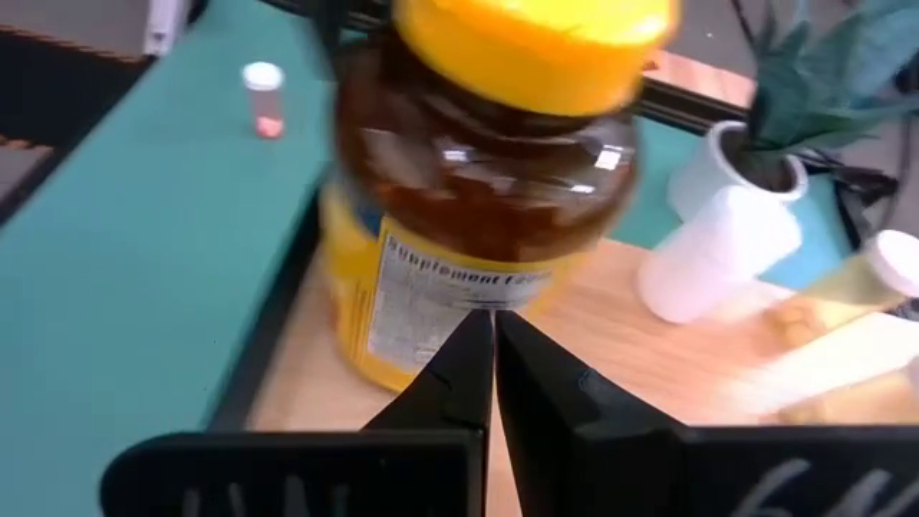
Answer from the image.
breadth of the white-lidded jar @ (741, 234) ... 32 mm
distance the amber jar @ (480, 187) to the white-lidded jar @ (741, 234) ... 113 mm
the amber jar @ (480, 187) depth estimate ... 104 mm
